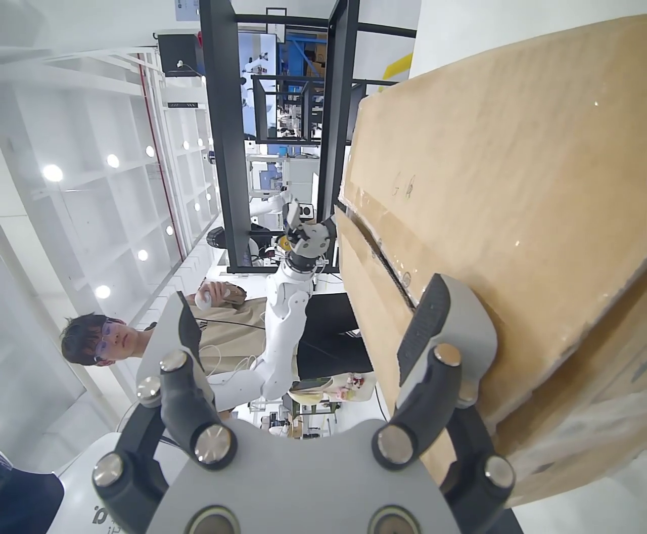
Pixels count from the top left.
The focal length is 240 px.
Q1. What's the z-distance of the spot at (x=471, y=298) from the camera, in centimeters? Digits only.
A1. 9

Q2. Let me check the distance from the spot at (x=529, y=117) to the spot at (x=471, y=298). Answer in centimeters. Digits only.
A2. 6

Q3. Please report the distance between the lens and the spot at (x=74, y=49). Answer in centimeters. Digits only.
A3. 244

